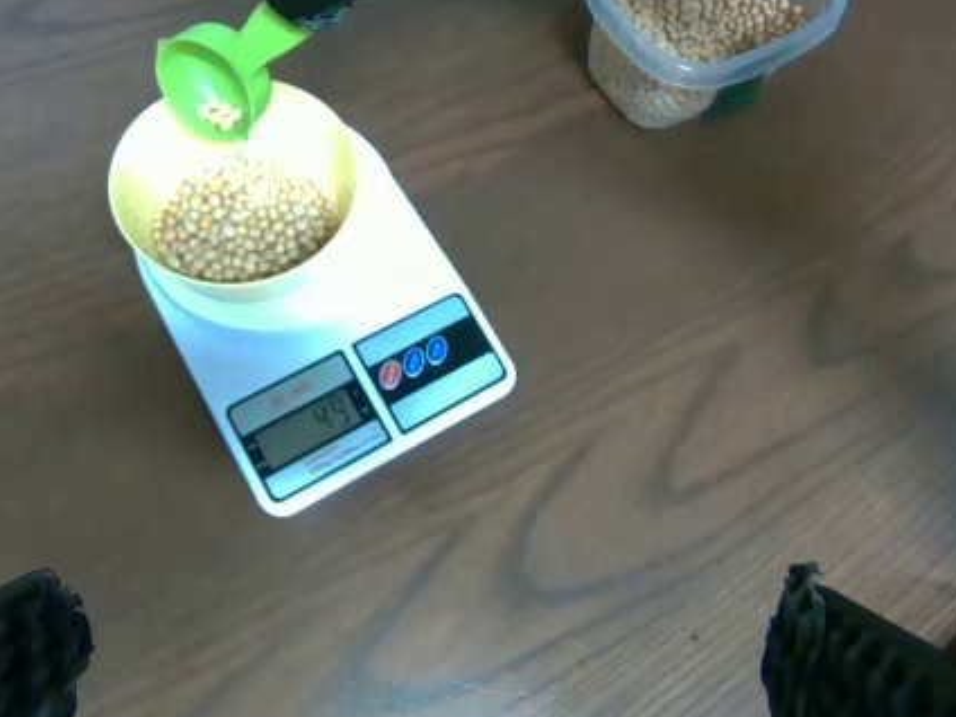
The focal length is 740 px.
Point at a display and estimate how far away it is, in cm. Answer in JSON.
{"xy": [321, 420], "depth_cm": 37.3}
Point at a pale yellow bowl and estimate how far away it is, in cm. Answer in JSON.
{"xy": [301, 140], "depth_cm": 38.6}
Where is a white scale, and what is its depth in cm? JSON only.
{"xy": [341, 373], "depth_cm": 38.0}
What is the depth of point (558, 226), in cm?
45.2
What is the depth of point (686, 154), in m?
0.483
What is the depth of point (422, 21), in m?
0.505
